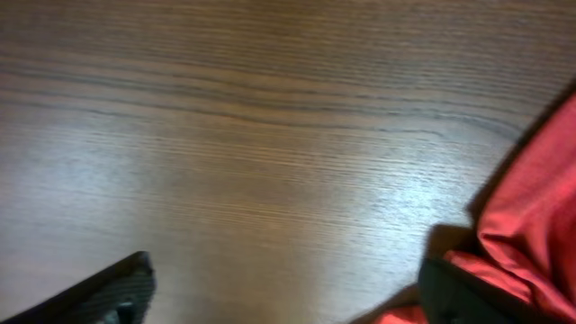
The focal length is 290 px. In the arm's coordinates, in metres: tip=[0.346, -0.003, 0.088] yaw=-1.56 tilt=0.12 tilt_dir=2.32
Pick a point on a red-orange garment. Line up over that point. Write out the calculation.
Red-orange garment: pixel (526, 225)
Going straight down, the gripper lands at: (299, 141)
Error right in the picture ≈ 0.144 m
Error up in the picture ≈ -0.048 m
Picture right, in the arm's axes = (cos(yaw), sin(yaw)) = (cos(-1.56), sin(-1.56)) = (0.011, -1.000)
Picture up, in the arm's axes = (-sin(yaw), cos(yaw)) = (1.000, 0.011)
Move = error right × picture right + error up × picture up = 0.144 × (0.011, -1.000) + (-0.048) × (1.000, 0.011) = (-0.046, -0.145) m
Goal = tip + move = (0.346, -0.003) + (-0.046, -0.145) = (0.300, -0.148) m
Distance to move = √((-0.046)² + (-0.145)²) = 0.152 m
Lined up to begin with (within 0.02 m)? 0.152 ≥ 0.02, so no
